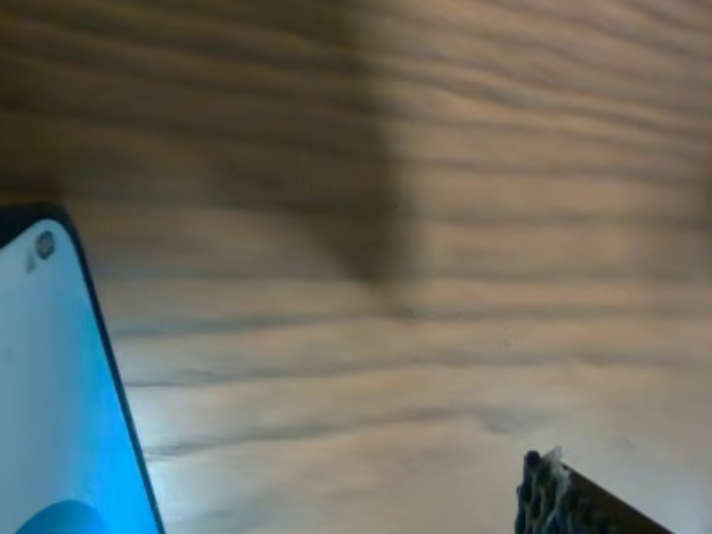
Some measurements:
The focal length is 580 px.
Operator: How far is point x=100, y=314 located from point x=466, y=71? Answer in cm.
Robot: 8.4
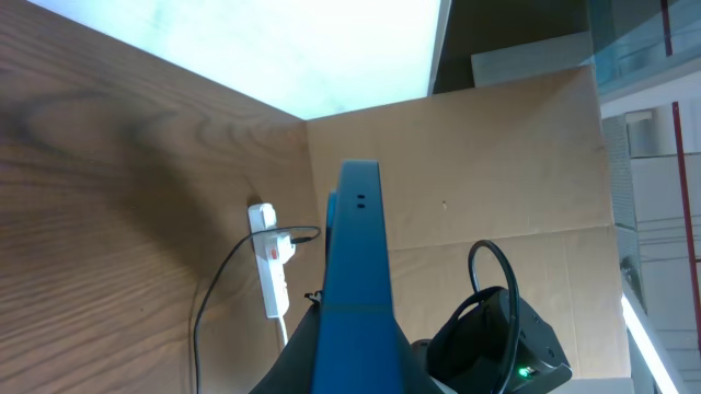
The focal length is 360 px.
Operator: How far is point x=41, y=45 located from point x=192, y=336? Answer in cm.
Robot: 33.7
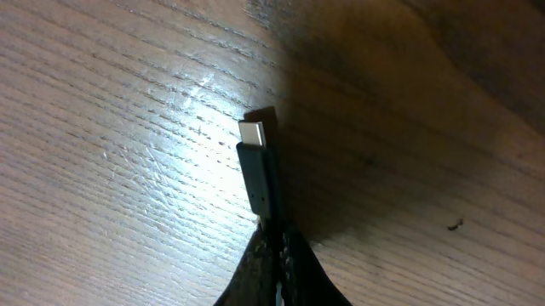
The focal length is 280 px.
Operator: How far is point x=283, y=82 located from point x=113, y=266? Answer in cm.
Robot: 10.5
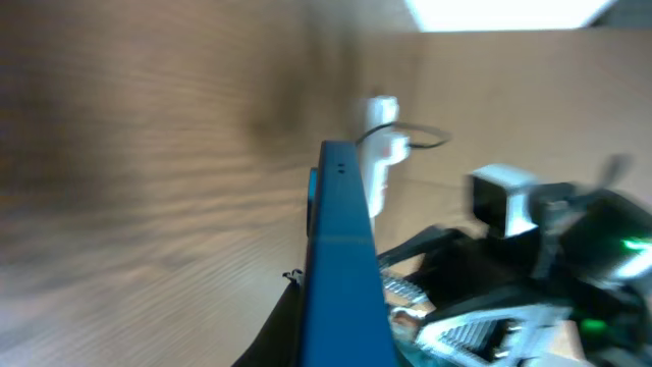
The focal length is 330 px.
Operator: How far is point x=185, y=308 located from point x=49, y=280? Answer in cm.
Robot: 9.7
